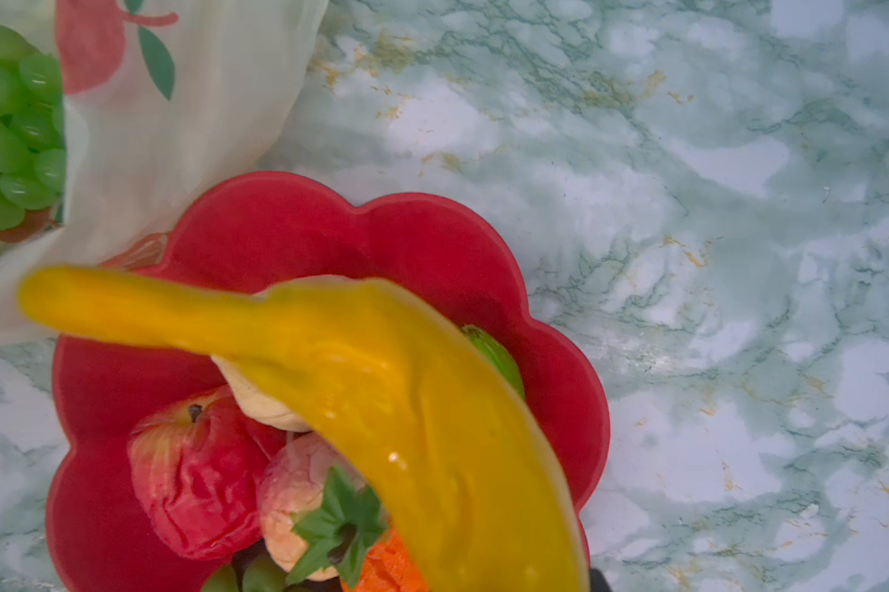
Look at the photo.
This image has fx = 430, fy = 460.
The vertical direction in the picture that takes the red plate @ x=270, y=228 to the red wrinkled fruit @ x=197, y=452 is down.
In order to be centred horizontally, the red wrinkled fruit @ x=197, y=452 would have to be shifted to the right.
